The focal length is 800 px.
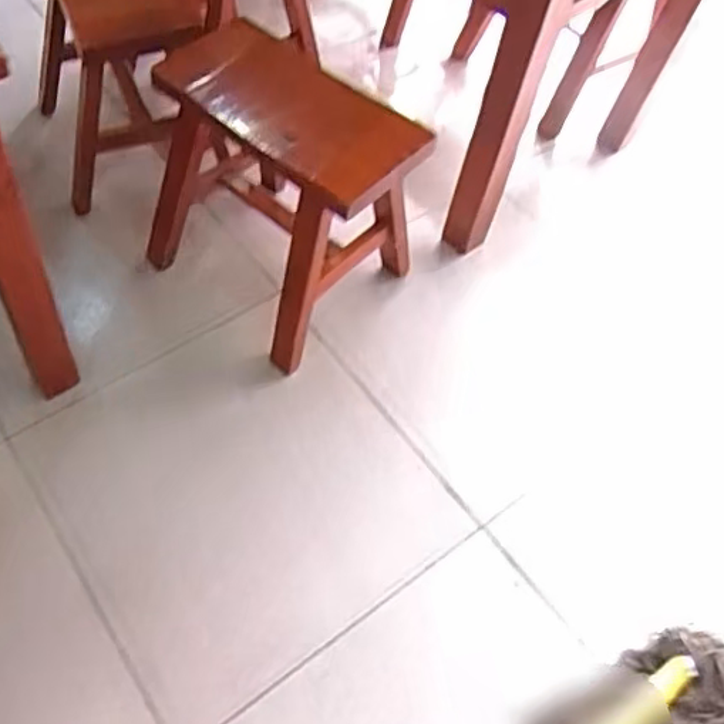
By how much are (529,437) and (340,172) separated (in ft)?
2.159

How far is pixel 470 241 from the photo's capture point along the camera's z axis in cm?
172.3

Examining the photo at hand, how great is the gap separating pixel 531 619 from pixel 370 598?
256 millimetres

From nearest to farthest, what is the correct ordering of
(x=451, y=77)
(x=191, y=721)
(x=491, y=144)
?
(x=191, y=721)
(x=491, y=144)
(x=451, y=77)

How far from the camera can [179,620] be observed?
1301 millimetres

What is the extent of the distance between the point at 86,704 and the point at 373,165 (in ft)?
3.027

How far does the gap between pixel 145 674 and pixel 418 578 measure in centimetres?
45.9

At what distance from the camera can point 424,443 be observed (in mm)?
1510

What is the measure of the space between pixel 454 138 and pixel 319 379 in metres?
1.002

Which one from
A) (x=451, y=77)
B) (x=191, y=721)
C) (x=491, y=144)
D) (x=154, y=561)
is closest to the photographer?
(x=191, y=721)

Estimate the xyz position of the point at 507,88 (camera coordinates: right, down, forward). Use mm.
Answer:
(268, -510, 1472)

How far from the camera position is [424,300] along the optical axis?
1642 millimetres

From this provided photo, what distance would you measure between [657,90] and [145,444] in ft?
4.456

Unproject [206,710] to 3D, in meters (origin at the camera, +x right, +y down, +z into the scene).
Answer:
(-0.235, 0.513, 1.229)

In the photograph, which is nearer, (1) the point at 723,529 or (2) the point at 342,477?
(2) the point at 342,477

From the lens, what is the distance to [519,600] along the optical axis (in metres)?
1.375

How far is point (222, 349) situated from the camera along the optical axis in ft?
5.047

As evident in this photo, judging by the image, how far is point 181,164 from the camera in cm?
156.2

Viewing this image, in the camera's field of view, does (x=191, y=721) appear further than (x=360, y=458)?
No

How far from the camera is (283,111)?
1.283 m

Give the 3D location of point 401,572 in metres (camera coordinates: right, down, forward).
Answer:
(0.060, 0.343, 1.381)

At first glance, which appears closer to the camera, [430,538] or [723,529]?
[430,538]

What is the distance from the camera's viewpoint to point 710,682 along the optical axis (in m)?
1.274
